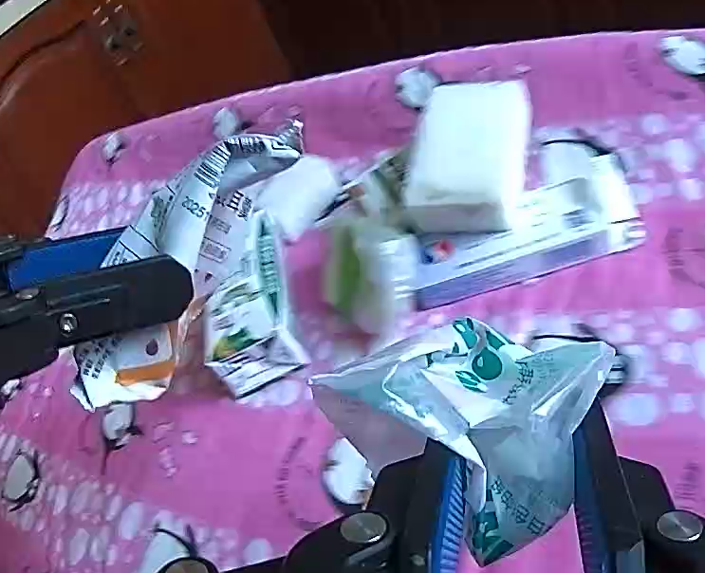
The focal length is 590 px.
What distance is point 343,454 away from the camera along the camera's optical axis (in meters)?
0.282

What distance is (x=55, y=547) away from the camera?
32.3cm

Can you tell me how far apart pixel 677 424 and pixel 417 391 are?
166 mm

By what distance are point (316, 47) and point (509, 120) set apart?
4.155ft

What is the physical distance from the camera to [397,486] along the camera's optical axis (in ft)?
0.303

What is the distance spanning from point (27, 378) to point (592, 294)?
472 millimetres

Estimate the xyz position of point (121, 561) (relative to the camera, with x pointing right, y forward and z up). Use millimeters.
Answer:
(-142, 295, -154)

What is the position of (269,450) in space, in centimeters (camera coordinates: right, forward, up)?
(-4.7, 30.3, -8.6)

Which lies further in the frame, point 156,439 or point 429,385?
point 156,439

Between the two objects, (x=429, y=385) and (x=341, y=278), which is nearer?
(x=429, y=385)

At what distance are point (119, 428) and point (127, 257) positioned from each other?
23.8 cm

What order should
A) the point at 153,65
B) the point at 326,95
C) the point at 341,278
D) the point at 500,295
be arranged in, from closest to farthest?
the point at 500,295 < the point at 341,278 < the point at 326,95 < the point at 153,65

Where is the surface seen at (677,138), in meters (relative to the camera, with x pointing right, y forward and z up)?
(0.192, 0.305, 0.090)

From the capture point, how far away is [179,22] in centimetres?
119.1

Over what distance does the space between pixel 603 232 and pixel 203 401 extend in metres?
0.254

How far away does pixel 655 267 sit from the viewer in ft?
0.896

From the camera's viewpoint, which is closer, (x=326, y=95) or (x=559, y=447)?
(x=559, y=447)

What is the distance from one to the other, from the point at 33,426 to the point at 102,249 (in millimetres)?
313

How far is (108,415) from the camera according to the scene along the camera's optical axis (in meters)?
0.385

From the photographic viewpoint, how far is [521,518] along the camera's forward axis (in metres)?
0.098

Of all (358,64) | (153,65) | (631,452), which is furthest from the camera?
(358,64)

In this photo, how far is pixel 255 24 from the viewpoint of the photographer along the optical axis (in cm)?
139.2

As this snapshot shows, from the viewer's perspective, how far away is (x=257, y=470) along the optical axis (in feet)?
0.976
